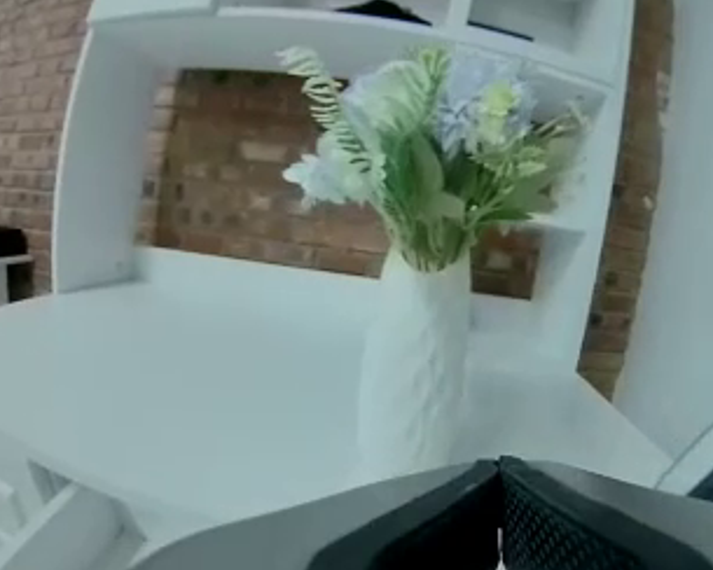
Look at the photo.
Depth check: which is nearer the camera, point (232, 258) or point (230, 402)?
point (230, 402)
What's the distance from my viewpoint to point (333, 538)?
69 millimetres
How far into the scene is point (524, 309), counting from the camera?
710 millimetres
